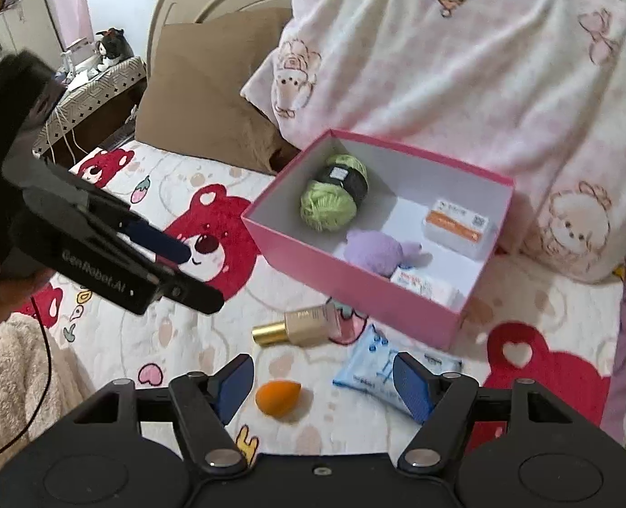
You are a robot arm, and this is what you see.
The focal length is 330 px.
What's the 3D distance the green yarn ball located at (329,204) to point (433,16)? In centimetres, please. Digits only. 30.2
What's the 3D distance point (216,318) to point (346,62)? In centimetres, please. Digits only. 41.4
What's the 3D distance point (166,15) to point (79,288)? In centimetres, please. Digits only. 86.1
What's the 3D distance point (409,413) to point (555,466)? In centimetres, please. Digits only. 31.4
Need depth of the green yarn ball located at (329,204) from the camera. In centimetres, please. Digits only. 45.9
